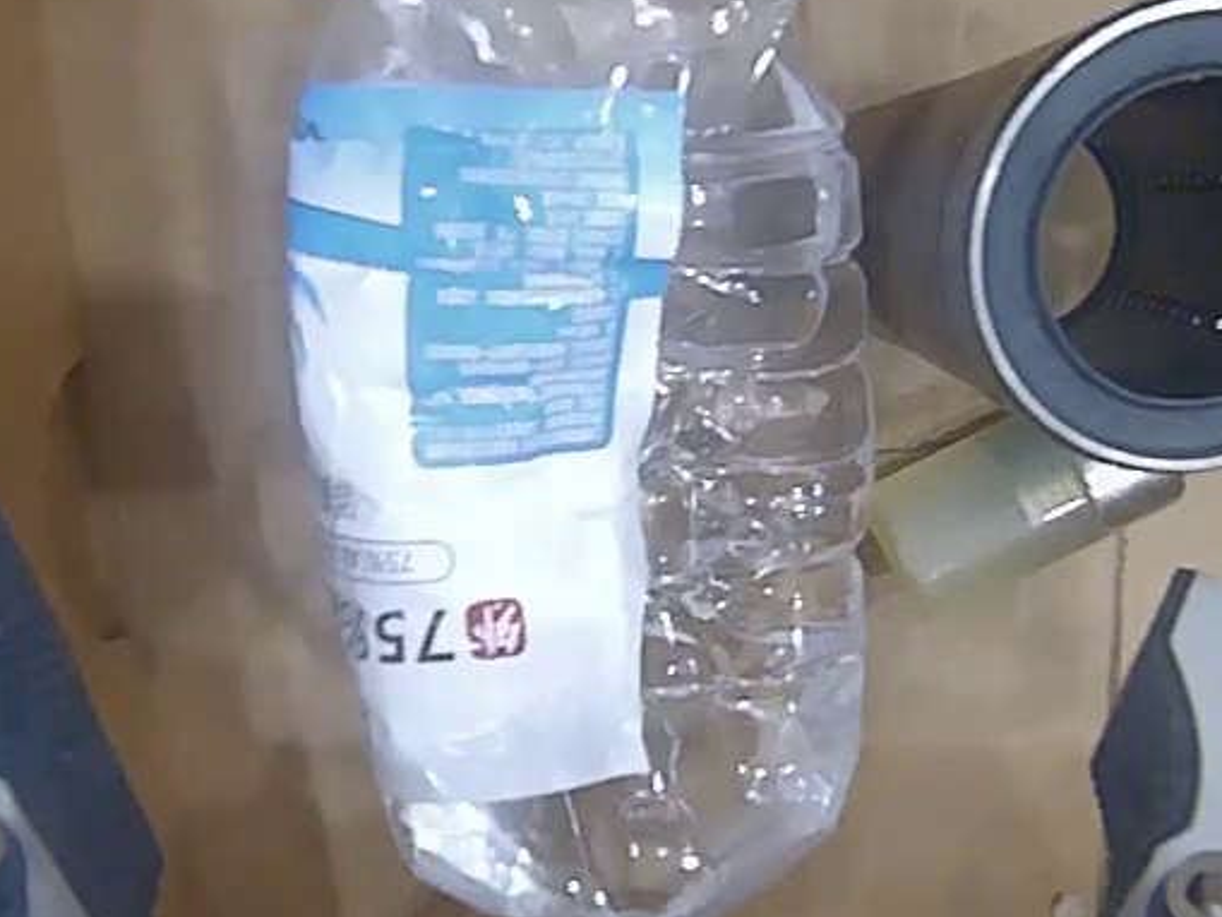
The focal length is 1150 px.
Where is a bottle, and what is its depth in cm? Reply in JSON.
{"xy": [562, 15], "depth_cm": 14.4}
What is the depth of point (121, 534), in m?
0.20
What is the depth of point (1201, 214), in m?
0.16
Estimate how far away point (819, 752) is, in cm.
17.0
